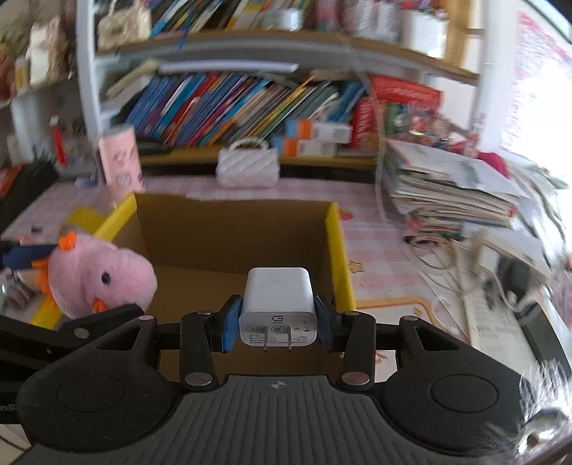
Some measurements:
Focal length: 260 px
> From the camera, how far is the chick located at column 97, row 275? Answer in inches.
4.8
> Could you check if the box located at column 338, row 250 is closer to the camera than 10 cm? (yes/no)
no
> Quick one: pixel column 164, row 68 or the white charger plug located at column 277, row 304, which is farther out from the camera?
pixel column 164, row 68
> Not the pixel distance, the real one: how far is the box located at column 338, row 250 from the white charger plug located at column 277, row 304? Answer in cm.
11.7
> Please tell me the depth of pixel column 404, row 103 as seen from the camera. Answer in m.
0.570
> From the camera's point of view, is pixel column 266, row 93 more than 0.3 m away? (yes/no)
yes
